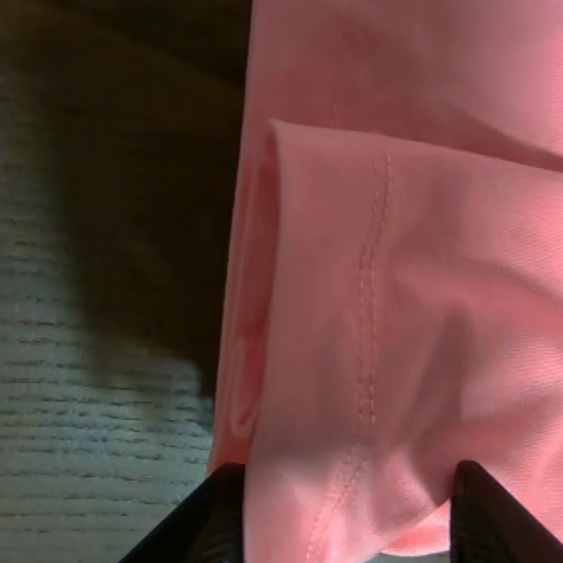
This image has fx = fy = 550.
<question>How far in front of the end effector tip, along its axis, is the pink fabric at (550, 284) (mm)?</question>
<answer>33</answer>
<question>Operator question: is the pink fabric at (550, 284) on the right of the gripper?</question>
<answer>Yes.</answer>
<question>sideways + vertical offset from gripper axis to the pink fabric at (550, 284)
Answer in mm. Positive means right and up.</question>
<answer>[45, 24]</answer>
